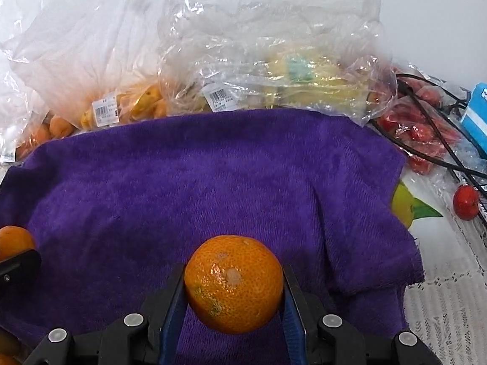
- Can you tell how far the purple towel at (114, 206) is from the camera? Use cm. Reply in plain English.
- Measured from the camera, the purple towel at (114, 206) is 20.5cm away.
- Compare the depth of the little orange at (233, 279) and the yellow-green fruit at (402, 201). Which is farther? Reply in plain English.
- Of the little orange at (233, 279) and the yellow-green fruit at (402, 201), the one sitting further away is the yellow-green fruit.
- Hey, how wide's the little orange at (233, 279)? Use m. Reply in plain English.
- To grasp the little orange at (233, 279), the gripper must open about 0.040m.
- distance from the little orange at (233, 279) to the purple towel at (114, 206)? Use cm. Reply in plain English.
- The 3D distance between the little orange at (233, 279) and the purple towel at (114, 206) comes to 15.2cm.
